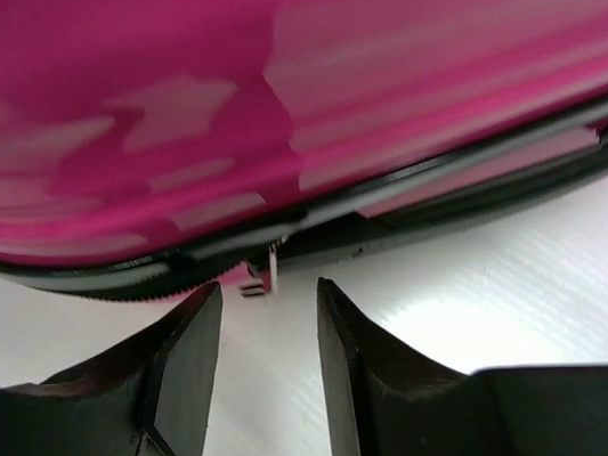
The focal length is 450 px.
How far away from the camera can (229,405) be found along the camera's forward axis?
0.207 metres

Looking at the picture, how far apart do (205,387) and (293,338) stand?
0.350 feet

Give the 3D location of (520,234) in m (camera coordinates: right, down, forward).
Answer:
(0.119, 0.004, 0.252)

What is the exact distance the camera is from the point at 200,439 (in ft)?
0.369

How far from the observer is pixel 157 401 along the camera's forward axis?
0.245 feet

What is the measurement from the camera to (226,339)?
0.720ft

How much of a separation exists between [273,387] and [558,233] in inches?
6.93

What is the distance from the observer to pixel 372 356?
8.6cm

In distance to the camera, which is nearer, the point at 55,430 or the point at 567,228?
the point at 55,430

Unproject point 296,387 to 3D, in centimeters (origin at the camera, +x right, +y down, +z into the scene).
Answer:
(-0.4, 7.5, 21.2)

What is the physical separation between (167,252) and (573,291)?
21.8 cm

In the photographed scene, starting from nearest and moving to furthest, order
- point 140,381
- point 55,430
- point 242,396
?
point 55,430 → point 140,381 → point 242,396

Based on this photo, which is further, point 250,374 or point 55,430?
point 250,374

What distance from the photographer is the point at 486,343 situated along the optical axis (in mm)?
227

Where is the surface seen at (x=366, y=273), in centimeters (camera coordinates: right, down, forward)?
(3.3, 2.4, 23.8)

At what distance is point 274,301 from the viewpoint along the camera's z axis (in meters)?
0.228

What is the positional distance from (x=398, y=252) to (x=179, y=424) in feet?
0.569

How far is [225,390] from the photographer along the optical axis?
0.209 meters

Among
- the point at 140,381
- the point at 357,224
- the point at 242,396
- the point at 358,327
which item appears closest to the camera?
the point at 140,381

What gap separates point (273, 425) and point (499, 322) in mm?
124

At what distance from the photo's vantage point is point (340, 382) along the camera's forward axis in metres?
0.089

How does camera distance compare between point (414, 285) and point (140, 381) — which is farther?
point (414, 285)
